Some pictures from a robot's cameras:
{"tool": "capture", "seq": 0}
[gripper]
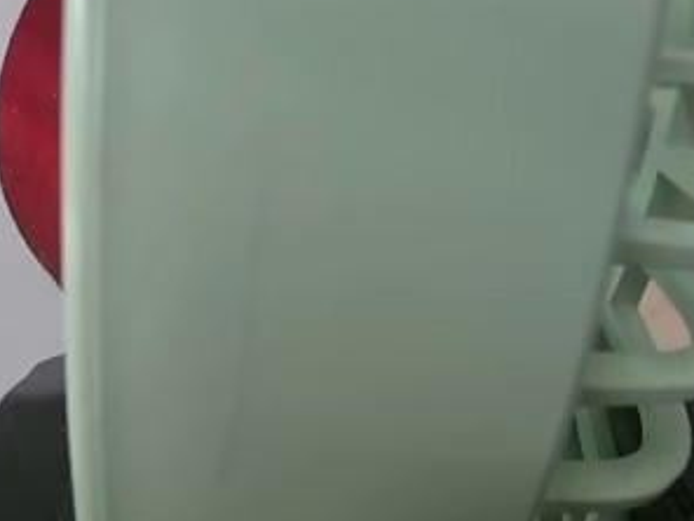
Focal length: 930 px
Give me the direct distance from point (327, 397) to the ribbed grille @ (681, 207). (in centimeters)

3.0

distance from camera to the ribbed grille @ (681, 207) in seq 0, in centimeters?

6.6

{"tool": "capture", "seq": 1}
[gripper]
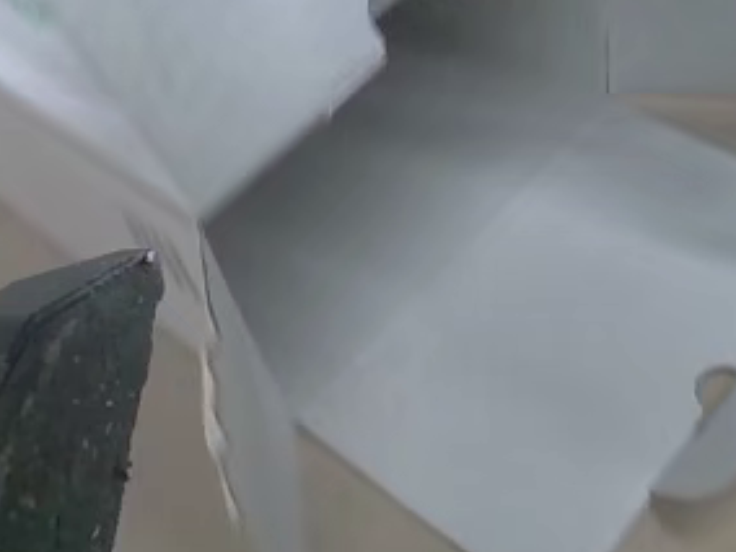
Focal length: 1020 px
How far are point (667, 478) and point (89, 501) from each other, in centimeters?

18.1

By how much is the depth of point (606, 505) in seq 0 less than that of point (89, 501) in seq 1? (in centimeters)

2.1

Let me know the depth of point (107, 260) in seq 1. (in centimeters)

9.5

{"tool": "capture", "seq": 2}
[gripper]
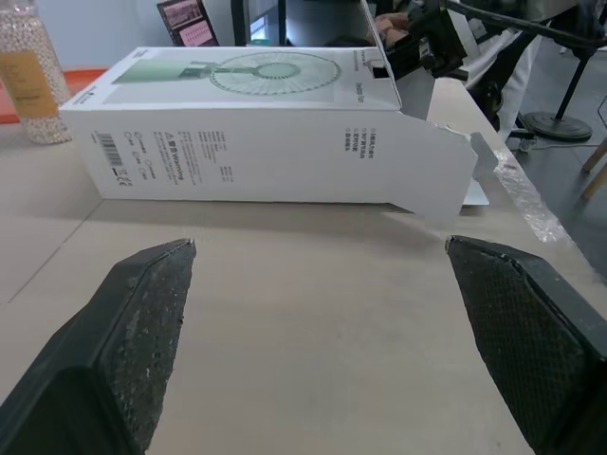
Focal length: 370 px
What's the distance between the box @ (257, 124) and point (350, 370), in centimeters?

17.2

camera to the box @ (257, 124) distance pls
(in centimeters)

26.2

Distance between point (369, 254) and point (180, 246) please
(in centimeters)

19.1

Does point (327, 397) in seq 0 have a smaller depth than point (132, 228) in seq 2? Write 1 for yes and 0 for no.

1

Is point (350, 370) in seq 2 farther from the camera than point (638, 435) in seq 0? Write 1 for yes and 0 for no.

1

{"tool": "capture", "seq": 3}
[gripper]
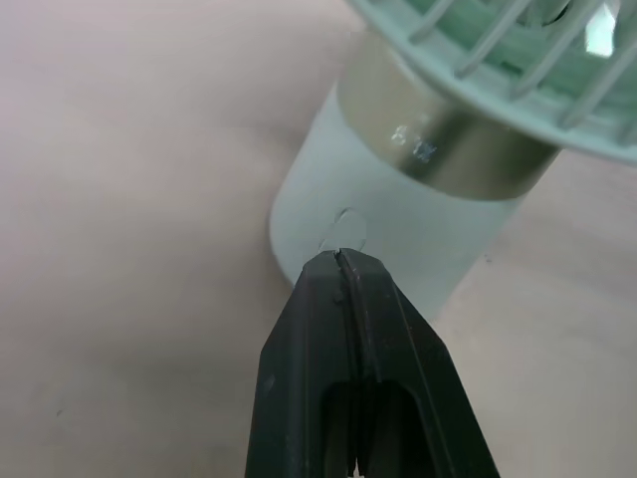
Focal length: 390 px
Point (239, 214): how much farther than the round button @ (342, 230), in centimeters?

2.9

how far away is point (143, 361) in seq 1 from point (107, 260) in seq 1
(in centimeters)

1.0

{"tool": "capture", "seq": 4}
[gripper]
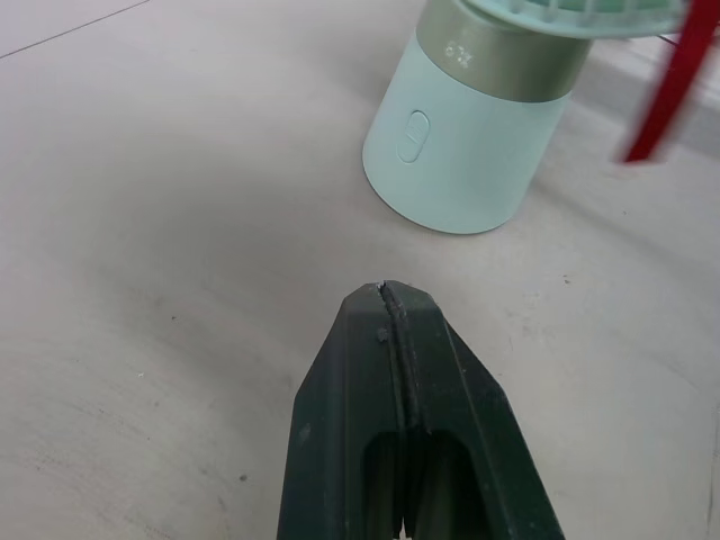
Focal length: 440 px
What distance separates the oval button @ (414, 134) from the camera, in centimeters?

16.6

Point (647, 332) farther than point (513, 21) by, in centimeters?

6.0

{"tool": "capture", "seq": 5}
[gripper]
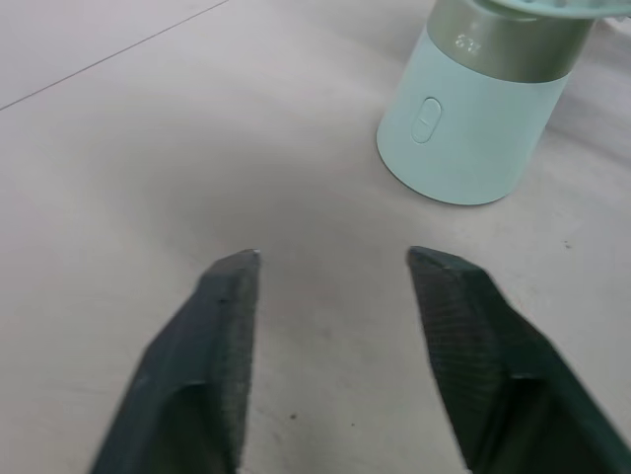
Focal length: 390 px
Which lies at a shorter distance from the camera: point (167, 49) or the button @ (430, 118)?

button @ (430, 118)

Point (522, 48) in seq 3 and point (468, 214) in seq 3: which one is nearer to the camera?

point (522, 48) in seq 3

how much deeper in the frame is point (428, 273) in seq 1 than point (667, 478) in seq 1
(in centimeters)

5.3

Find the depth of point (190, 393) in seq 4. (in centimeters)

13.1

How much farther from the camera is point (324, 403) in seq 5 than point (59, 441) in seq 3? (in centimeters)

2.3

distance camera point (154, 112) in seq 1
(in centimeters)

19.9

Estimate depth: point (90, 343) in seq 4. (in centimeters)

13.5

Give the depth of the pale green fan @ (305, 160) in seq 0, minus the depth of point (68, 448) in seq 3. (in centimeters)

-3.9

